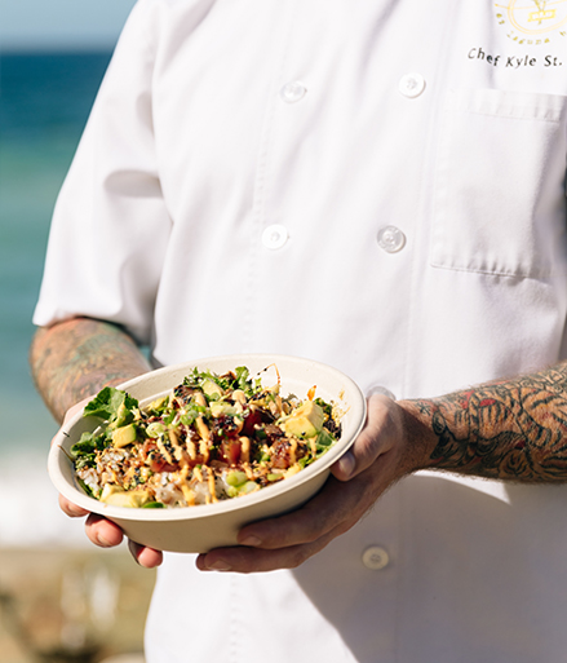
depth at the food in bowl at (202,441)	64 centimeters
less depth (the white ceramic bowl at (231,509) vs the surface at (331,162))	The white ceramic bowl at (231,509)
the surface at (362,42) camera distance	80 centimeters
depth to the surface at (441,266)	77 centimeters
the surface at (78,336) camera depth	89 centimeters
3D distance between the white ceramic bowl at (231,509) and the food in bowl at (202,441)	7 centimeters
